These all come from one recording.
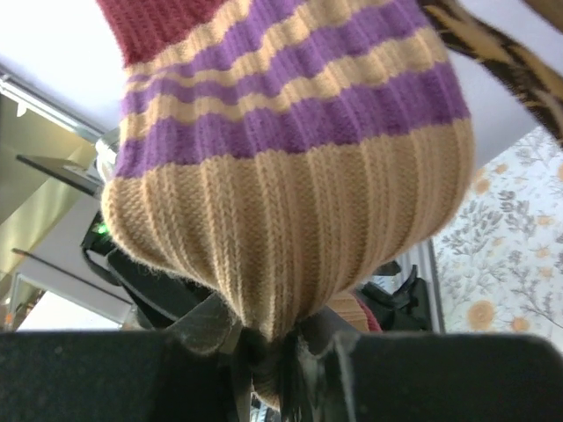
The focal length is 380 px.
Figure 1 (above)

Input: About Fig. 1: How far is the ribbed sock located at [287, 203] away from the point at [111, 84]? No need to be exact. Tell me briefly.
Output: That's roughly 76 cm.
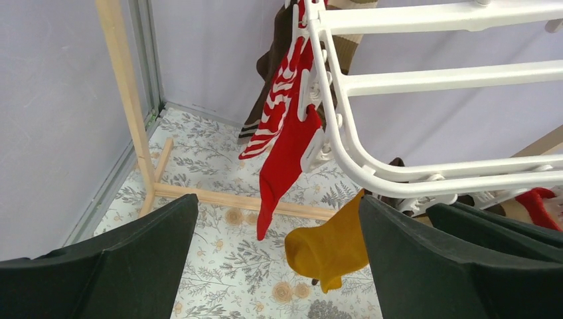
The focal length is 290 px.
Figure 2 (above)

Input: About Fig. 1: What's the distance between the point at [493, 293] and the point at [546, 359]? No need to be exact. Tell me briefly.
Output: Looks like 53 cm.
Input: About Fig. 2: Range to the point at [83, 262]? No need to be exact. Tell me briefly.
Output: It's roughly 6 cm from the lens.
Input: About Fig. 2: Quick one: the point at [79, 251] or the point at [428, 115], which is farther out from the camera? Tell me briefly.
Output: I'd go with the point at [428, 115].
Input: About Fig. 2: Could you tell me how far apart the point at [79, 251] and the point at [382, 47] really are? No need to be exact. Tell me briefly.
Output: 58 cm or so.
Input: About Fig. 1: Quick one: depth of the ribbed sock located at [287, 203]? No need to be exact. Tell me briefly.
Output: Roughly 8 cm from the viewpoint.
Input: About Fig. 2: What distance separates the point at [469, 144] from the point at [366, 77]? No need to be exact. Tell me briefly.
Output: Somewhere around 62 cm.
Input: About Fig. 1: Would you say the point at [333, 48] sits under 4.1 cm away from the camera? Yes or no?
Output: No
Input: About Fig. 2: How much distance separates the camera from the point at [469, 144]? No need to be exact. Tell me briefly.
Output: The depth is 69 cm.
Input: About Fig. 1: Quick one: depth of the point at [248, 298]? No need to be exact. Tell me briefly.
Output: About 8 cm.
